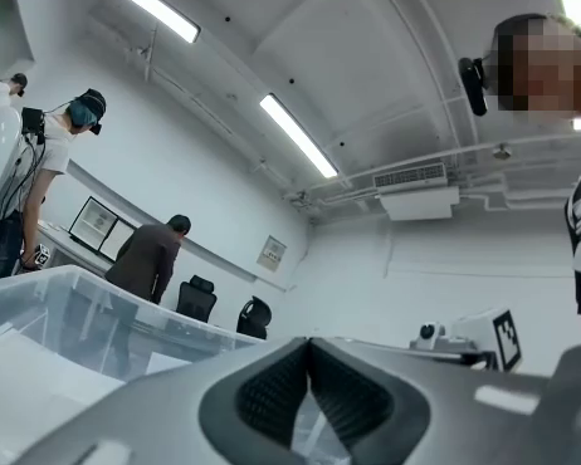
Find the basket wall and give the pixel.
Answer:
(49, 300)

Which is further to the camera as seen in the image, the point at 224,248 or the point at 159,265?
the point at 224,248

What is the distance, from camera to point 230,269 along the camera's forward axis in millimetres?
2994

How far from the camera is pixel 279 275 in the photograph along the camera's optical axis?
3513mm

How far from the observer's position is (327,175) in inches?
91.62

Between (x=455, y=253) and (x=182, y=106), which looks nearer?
(x=455, y=253)

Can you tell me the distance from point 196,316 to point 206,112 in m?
2.695

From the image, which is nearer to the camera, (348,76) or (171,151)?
(348,76)

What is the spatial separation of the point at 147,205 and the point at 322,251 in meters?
2.934

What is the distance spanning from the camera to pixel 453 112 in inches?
57.06

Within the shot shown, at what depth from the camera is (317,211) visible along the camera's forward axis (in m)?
3.729

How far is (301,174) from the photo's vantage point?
10.755 ft

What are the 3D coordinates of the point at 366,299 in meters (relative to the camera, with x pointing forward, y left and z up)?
(2.419, -1.056, -0.937)

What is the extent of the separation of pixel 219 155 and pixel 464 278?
151.19 inches

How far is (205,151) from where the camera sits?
2744mm

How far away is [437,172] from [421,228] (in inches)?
39.85

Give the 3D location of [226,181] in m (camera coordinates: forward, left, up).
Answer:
(2.960, 1.025, 0.825)

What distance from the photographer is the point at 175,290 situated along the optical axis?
245.0 cm
